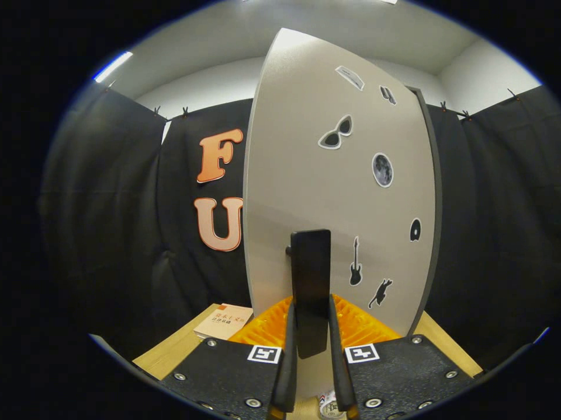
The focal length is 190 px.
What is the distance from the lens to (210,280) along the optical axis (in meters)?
0.869

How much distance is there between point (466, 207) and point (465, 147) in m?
0.392

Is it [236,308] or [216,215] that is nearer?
[236,308]

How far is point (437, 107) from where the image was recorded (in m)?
0.649

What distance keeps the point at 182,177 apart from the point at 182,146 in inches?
8.56

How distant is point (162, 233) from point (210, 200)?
36.9cm

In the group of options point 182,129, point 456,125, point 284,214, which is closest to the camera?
point 284,214

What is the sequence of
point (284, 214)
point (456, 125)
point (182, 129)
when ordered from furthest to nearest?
point (182, 129) > point (456, 125) > point (284, 214)

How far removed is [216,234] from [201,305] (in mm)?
487

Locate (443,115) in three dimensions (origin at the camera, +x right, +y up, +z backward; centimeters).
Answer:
(86.1, 64.0, -64.3)

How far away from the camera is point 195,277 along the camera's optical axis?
2.893 ft

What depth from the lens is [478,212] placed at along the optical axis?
0.572m

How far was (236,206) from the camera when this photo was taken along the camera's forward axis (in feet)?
2.691

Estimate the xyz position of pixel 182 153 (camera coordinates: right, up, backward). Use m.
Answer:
(-0.566, 0.365, -0.939)

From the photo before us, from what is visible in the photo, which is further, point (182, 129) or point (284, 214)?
point (182, 129)

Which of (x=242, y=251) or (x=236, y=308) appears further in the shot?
(x=242, y=251)

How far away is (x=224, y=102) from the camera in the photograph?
93.7cm

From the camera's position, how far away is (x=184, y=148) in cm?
93.4

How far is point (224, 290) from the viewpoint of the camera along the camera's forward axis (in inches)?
33.50

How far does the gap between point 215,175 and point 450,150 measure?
119.3 centimetres

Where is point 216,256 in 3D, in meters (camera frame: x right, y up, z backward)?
(-0.314, -0.250, -0.859)

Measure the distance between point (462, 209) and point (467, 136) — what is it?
0.507 m

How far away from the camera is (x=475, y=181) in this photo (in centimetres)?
58.3
